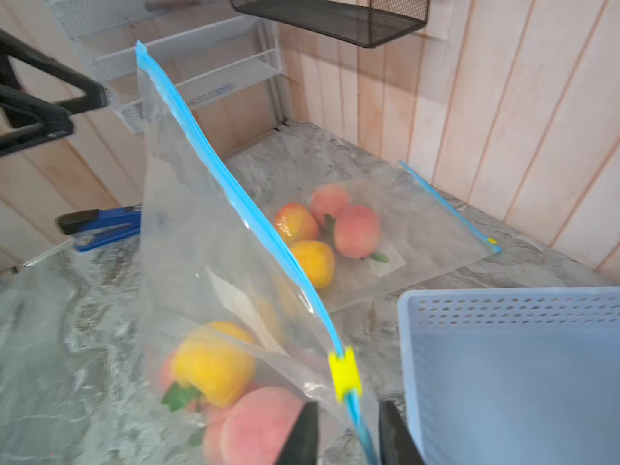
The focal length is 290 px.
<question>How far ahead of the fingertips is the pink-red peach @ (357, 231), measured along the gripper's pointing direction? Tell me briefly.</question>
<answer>Something like 13.5 in.</answer>
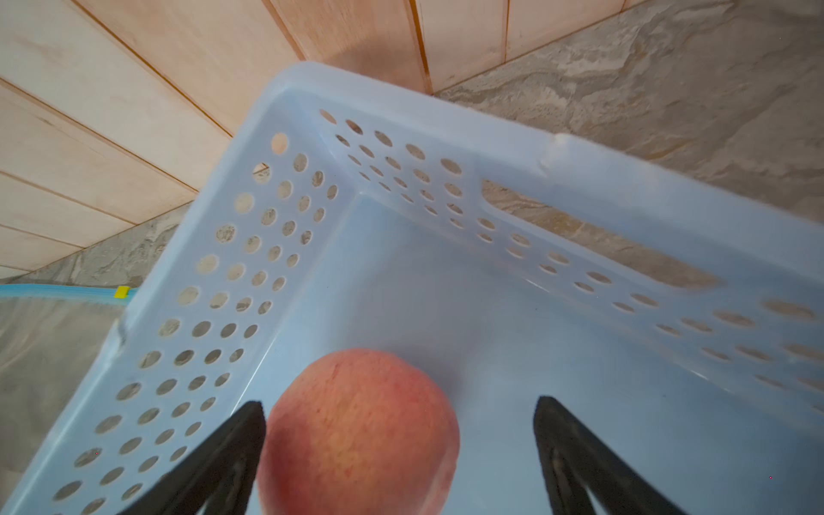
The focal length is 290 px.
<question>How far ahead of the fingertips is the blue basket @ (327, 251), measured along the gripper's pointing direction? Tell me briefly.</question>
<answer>Something like 3.7 in.</answer>
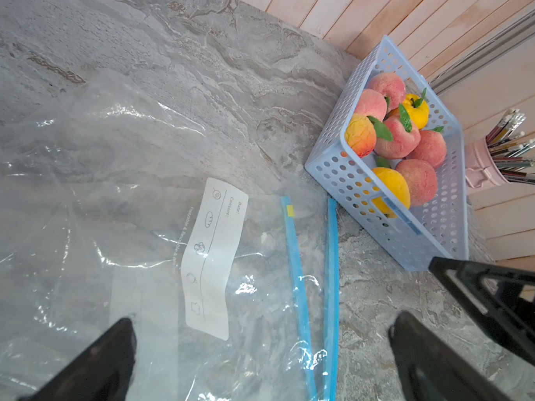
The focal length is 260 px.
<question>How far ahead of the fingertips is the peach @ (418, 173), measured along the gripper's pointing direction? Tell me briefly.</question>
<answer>Something like 12.2 in.</answer>
